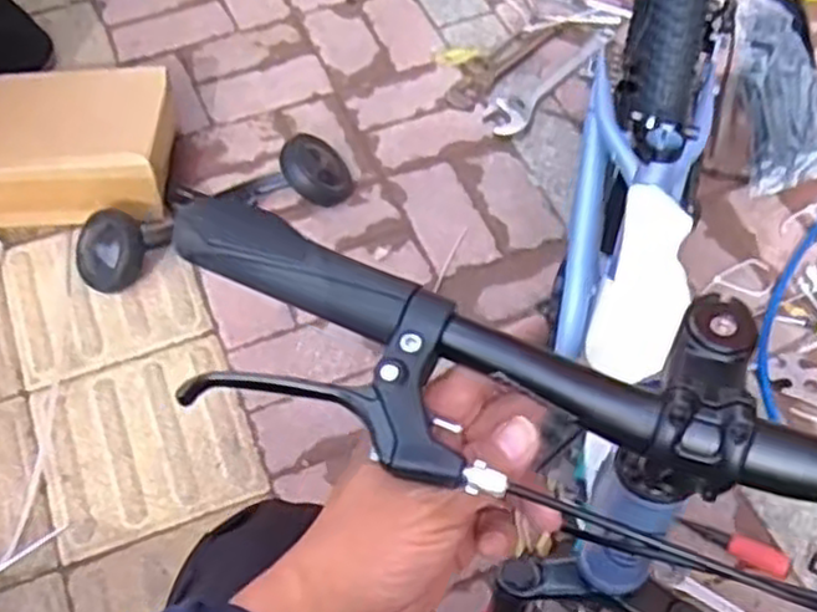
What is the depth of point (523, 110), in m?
1.323
